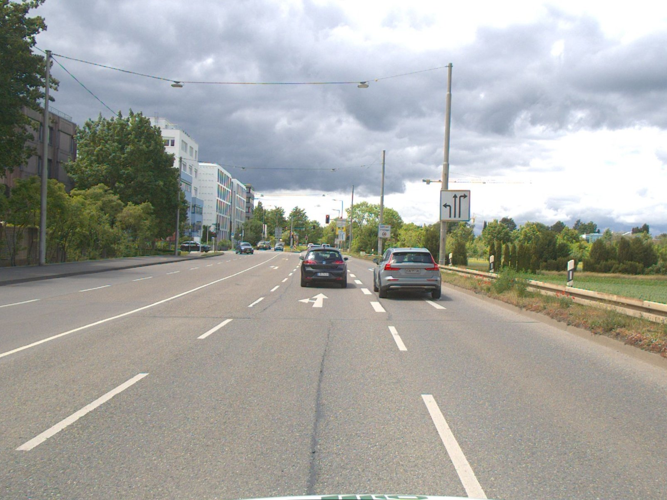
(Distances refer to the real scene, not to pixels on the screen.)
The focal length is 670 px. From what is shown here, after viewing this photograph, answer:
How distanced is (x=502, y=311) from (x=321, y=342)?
23.7ft

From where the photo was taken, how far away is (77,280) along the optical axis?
26821mm

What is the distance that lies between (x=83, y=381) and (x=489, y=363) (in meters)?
5.07

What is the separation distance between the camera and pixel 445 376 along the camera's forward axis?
8.11 meters

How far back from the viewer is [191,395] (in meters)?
6.92

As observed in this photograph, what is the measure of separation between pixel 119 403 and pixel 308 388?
6.51ft

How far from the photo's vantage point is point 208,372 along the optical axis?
8207 mm

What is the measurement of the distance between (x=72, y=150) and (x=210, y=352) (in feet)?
222

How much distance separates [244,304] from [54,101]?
2293cm

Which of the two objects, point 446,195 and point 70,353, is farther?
point 446,195

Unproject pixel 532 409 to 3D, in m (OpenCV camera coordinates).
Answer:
(1.88, 1.43, 6.34)

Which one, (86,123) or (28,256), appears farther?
(86,123)

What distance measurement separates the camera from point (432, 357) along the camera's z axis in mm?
9486

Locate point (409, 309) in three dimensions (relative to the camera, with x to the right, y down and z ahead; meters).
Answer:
(1.87, 1.40, 16.68)

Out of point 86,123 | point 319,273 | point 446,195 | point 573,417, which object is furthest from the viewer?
point 86,123

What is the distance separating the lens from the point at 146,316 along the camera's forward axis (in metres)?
14.2

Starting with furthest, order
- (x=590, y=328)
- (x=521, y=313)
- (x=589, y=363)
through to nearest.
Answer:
1. (x=521, y=313)
2. (x=590, y=328)
3. (x=589, y=363)

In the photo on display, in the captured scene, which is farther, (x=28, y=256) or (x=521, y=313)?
(x=28, y=256)

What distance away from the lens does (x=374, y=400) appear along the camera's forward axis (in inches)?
270

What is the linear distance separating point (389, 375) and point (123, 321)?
6949mm

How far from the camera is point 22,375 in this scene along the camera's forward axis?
785 cm

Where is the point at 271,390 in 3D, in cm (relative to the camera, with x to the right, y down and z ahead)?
(-66, 143, 718)

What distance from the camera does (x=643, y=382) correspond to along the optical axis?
25.8 ft
